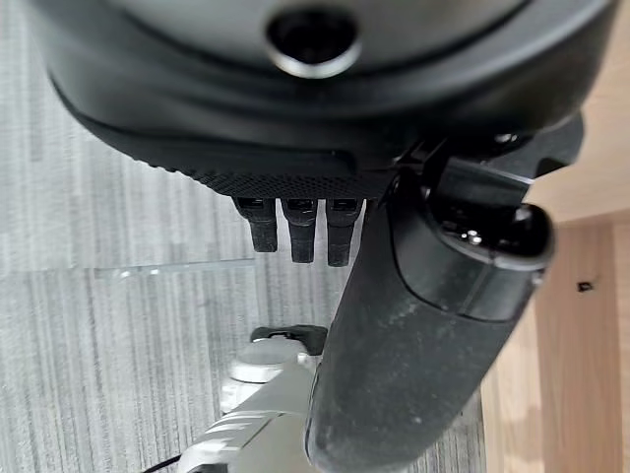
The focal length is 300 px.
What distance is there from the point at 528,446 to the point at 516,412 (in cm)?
7.7

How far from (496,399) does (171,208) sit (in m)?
0.717

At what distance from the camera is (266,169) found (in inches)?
2.58

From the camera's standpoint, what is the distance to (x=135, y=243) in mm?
532

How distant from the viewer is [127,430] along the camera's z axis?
532 millimetres

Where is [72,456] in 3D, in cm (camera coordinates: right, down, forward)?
(-44.9, 36.2, 51.4)

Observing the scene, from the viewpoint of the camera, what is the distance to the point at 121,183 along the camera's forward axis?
527 mm

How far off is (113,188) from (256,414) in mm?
484

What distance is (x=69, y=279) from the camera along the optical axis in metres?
0.511

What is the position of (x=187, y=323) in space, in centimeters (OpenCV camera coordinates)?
(-25.9, 13.7, 54.7)

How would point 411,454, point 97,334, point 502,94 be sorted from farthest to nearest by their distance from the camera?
1. point 97,334
2. point 411,454
3. point 502,94

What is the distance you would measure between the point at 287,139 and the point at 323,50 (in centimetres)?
1.6

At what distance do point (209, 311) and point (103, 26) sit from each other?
568 mm

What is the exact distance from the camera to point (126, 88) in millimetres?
47

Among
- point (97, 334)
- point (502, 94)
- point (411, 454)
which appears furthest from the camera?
point (97, 334)

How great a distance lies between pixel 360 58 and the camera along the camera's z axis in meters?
0.042

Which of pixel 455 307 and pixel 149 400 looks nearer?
pixel 455 307

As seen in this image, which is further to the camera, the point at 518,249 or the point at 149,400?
the point at 149,400

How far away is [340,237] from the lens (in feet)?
0.535

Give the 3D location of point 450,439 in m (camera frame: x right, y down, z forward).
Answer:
(0.253, 0.402, 0.633)

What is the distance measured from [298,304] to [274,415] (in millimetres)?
336

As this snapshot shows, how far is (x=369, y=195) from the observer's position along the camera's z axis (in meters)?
0.090

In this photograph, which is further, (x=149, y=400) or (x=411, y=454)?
(x=149, y=400)
